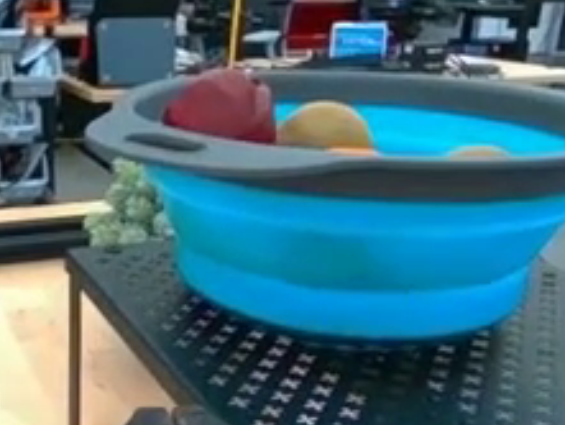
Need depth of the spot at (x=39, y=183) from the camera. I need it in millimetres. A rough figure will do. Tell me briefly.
The scene depth at the spot at (x=39, y=183) is 2393 millimetres.

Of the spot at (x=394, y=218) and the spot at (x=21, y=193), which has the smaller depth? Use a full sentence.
In the comparison between the spot at (x=394, y=218) and the spot at (x=21, y=193), the closer to the camera is the spot at (x=394, y=218).

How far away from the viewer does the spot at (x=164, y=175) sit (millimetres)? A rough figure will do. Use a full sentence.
From where the picture was taken, the spot at (x=164, y=175) is about 305 millimetres away.

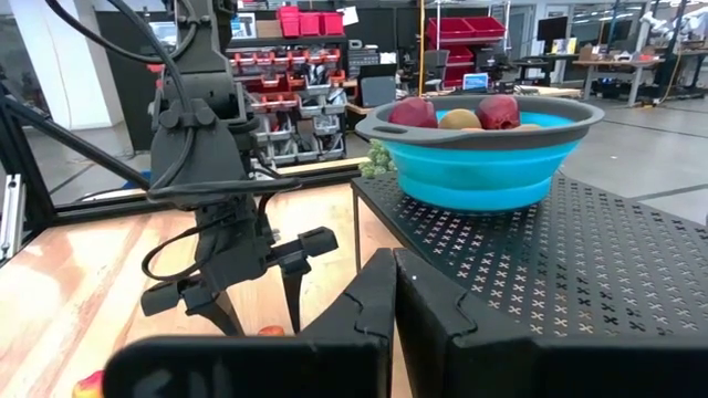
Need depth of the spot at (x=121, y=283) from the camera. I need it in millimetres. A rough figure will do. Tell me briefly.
The scene depth at the spot at (x=121, y=283) is 483 millimetres.

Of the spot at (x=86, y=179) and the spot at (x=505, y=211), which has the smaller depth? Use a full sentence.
In the comparison between the spot at (x=86, y=179) and the spot at (x=505, y=211), the closer to the camera is the spot at (x=505, y=211).

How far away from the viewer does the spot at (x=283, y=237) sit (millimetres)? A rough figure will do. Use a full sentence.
From where the picture was taken, the spot at (x=283, y=237) is about 585 millimetres away.

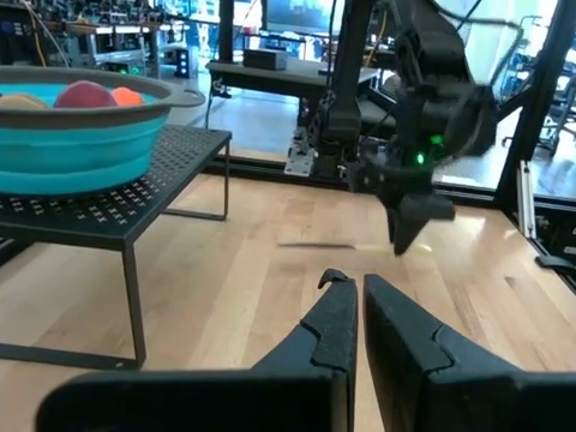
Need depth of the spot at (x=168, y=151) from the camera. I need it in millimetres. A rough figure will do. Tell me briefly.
The scene depth at the spot at (x=168, y=151) is 457 millimetres.

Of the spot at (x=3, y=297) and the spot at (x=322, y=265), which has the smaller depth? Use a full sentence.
In the comparison between the spot at (x=3, y=297) and the spot at (x=322, y=265), the closer to the camera is the spot at (x=3, y=297).

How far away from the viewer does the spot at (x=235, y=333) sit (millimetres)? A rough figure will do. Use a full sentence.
From where the picture was taken, the spot at (x=235, y=333) is about 392 millimetres away.

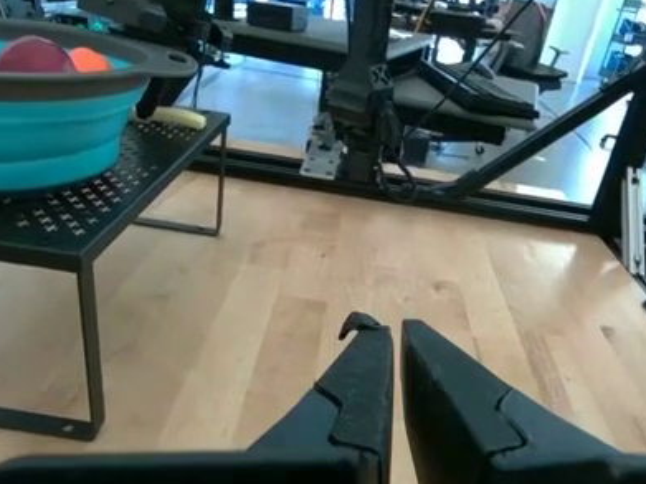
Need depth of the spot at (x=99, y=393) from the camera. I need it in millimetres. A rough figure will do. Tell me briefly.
The scene depth at the spot at (x=99, y=393) is 327 millimetres.

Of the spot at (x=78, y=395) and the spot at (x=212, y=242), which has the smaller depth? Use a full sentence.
In the comparison between the spot at (x=78, y=395) and the spot at (x=212, y=242), the closer to the camera is the spot at (x=78, y=395).

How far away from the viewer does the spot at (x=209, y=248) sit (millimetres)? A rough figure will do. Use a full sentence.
From where the picture was taken, the spot at (x=209, y=248) is about 577 millimetres away.

